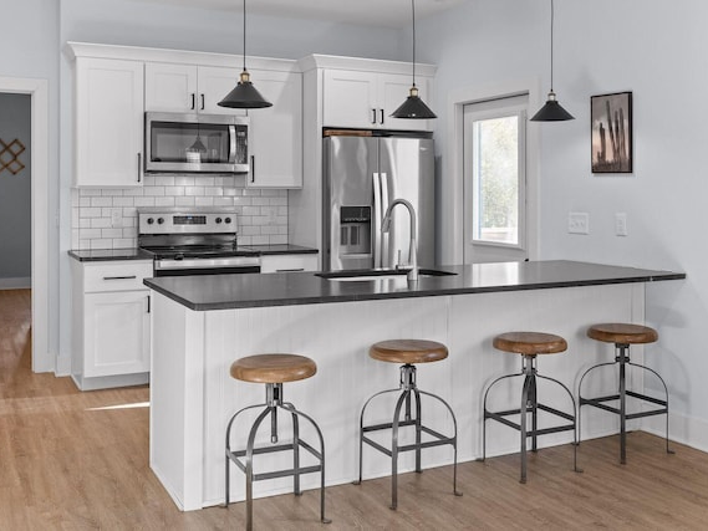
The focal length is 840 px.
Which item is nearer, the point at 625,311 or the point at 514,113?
the point at 625,311

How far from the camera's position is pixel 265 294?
348 centimetres

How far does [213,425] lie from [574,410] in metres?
1.80

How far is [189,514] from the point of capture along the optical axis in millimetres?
3430

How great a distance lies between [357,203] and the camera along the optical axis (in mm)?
6082

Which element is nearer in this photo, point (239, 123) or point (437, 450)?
point (437, 450)

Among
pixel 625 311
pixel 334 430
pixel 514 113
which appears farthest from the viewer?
pixel 514 113

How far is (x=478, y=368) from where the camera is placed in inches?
162

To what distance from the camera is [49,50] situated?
6017 mm

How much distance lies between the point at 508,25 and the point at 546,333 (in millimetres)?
2430

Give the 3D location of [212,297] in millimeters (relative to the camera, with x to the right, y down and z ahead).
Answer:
(-565, 129, 3344)

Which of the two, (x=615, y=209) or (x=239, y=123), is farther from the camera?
(x=239, y=123)

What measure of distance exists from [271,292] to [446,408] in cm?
110

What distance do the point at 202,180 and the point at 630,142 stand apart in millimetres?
3242

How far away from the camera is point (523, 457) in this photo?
3.77 metres

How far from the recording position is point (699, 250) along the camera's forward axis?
13.8 ft

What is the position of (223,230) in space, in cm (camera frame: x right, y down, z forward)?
(-100, -27, 645)

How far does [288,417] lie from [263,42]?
3.73 metres

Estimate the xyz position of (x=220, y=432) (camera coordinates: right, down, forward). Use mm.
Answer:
(-562, 705, 3548)

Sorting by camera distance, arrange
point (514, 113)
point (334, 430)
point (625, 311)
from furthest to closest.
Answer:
1. point (514, 113)
2. point (625, 311)
3. point (334, 430)

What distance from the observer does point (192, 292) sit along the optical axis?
3484mm

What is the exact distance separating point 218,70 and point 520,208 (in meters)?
2.37

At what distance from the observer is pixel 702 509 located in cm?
346
